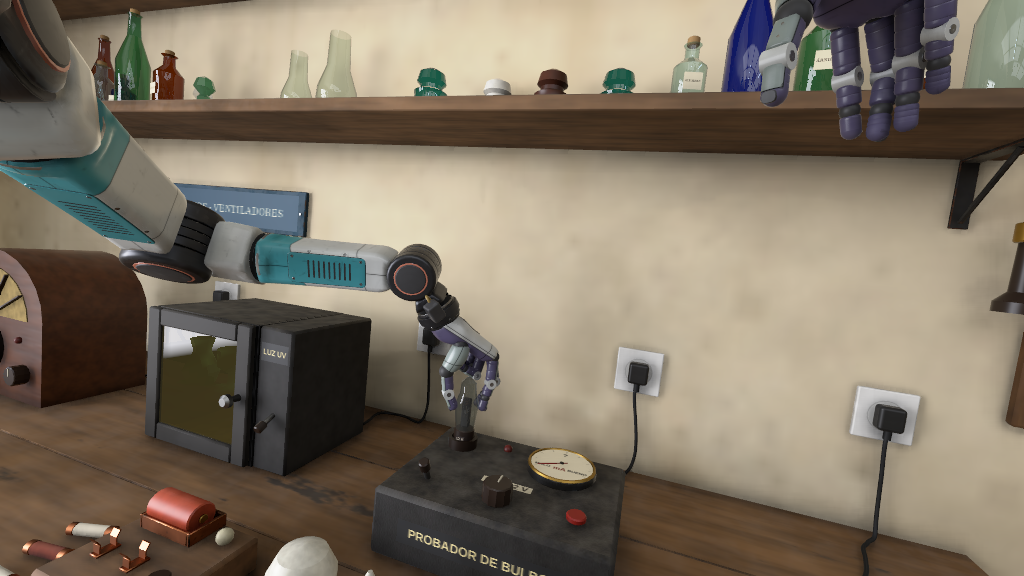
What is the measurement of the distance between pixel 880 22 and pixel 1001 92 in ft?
1.065

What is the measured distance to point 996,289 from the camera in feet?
2.123

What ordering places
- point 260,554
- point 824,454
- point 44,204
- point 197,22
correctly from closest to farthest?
point 260,554 → point 824,454 → point 197,22 → point 44,204

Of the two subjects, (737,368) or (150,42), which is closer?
(737,368)

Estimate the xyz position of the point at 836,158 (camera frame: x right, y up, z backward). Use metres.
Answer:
(0.541, 0.216, -0.703)

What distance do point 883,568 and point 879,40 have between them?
72.0cm

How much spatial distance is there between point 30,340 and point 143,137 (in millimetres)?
656

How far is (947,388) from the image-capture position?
0.671 m

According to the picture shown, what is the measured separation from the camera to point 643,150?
78.8cm

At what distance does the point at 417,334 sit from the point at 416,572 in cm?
51.9

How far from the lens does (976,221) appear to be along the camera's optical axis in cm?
65.1

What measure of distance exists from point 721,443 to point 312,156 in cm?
109.6

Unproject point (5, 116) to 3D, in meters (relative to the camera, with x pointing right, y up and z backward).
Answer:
(-0.355, 0.120, -0.296)

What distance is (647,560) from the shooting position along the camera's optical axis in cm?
58.0

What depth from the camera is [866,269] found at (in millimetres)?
697

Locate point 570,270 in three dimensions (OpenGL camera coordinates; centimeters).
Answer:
(11.8, 3.5, -84.9)

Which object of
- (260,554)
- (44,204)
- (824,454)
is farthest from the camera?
(44,204)

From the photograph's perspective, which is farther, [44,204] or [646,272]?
[44,204]

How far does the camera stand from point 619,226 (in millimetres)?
816

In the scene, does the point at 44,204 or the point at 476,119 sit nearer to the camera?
the point at 476,119

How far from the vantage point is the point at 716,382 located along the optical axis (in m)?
0.775

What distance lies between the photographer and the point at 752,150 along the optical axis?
2.353 feet

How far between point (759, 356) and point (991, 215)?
389 mm
